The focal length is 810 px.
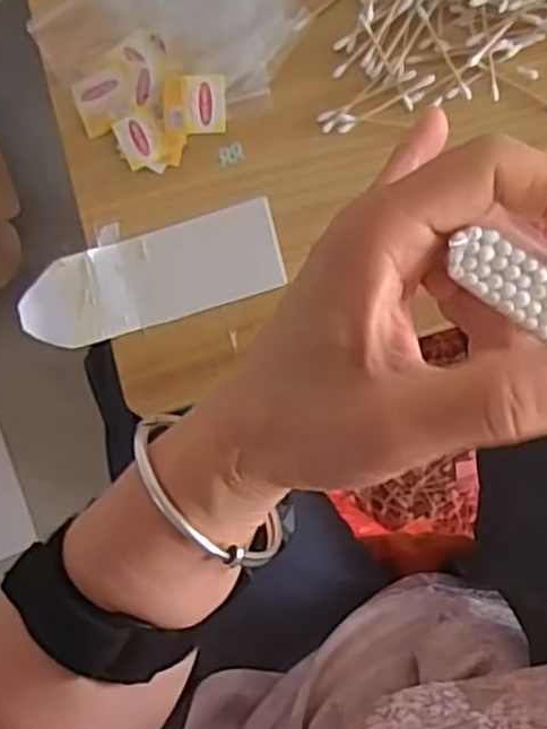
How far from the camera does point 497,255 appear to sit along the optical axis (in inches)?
8.41

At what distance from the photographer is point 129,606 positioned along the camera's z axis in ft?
0.862

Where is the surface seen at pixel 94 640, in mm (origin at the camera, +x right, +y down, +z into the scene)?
(-58, 90, 268)

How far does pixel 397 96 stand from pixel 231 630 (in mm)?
368

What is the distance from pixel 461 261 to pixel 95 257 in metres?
0.412

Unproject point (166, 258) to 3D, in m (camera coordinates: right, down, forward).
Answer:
(-0.073, -0.073, 0.581)

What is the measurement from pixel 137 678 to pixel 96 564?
45mm

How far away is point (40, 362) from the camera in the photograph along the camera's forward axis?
1.153 meters

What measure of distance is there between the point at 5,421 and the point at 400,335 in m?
1.020

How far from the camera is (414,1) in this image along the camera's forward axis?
548mm

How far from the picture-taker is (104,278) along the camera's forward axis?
1.919ft

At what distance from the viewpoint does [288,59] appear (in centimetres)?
57.1

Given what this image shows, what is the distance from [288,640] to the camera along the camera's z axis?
0.522m

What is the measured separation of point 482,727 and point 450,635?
0.458 ft

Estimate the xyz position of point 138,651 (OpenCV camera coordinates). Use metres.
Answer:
(-0.044, 0.096, 0.272)

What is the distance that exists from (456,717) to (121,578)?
11.7 cm

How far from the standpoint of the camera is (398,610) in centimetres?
42.9

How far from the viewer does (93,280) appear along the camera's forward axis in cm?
58.5
